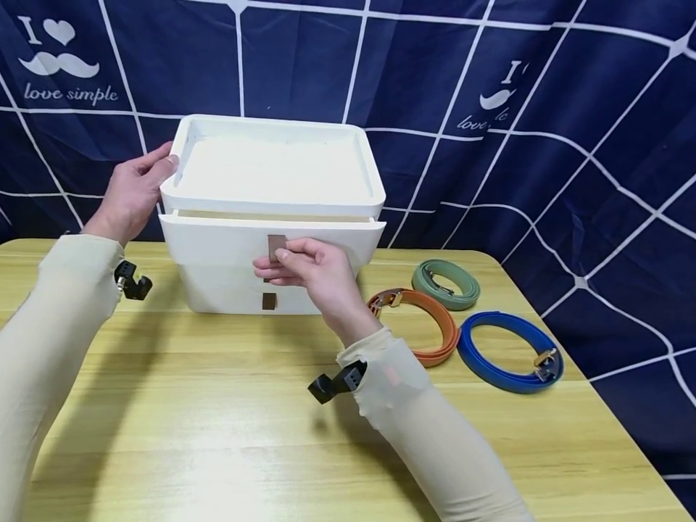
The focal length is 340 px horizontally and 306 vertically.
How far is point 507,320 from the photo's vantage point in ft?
2.047

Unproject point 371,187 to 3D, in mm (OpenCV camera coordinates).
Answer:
(29, -105, 445)

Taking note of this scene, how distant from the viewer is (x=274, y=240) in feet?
1.288

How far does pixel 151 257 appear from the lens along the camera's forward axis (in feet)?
1.937

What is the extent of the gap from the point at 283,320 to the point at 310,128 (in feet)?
1.131

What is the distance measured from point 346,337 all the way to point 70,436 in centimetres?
36.0

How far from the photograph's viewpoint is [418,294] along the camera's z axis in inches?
24.64

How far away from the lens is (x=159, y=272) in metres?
0.561

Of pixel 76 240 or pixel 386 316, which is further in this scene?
pixel 386 316

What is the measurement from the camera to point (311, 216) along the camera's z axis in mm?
412

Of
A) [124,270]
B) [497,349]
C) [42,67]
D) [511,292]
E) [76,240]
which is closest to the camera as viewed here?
[76,240]

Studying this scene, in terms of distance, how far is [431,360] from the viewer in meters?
0.536

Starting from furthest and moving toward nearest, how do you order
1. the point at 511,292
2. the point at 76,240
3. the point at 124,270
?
the point at 511,292 > the point at 124,270 > the point at 76,240

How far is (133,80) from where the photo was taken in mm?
416

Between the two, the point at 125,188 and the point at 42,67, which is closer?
the point at 125,188

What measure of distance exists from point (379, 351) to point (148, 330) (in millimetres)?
365

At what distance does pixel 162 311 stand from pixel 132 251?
0.172m

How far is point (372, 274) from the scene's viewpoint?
0.684 m

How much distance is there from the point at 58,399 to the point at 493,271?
30.72 inches

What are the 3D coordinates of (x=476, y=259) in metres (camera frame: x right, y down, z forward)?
(0.281, -0.004, 0.812)

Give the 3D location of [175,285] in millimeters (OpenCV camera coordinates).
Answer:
(-305, 49, 560)

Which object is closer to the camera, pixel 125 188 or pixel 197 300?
pixel 125 188

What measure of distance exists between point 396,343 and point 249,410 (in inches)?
9.22
